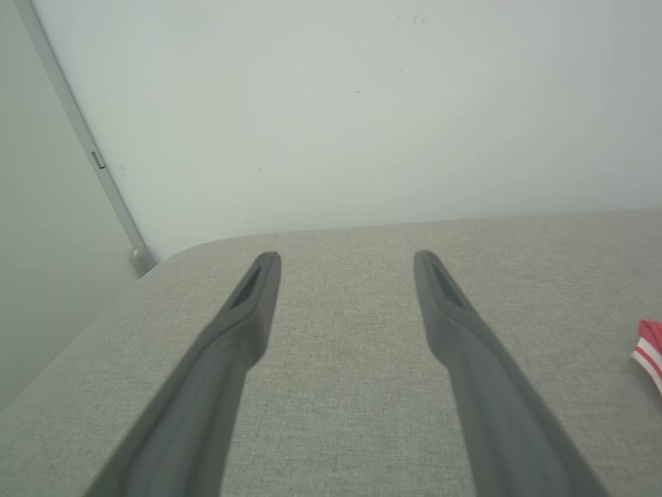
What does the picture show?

Two grey gripper fingers reach over a mostly bare grey fabric-like surface with pale walls behind and to the left, and a red and white striped item is partly visible at the right edge.

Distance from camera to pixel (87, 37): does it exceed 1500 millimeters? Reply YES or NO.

NO

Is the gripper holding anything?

No, there is nothing between its fingers.

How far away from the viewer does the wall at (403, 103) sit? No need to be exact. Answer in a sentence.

It's 560 millimeters away.

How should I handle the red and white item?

Move right to see it fully before grasping.

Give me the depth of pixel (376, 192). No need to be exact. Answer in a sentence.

It's about 653 millimeters away.

